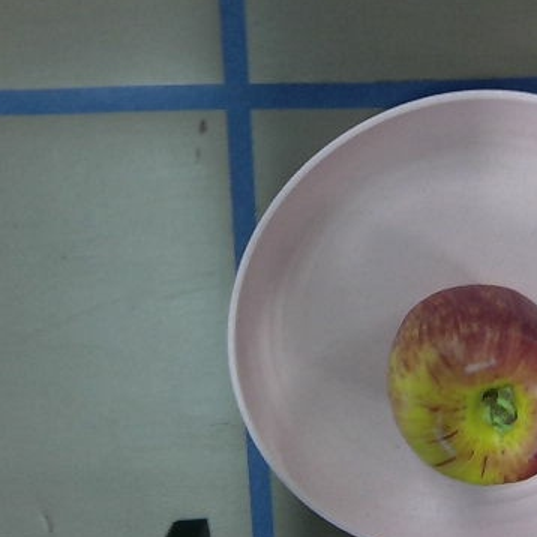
Determine whether the plate at (521, 191) lies to the right or left of the gripper in image coordinates.
right

What horizontal direction in the frame should the apple be shifted so that it lines up with the gripper?
left

quick one: in the image, would the apple go down or up to get to the plate at (521, 191)?
up

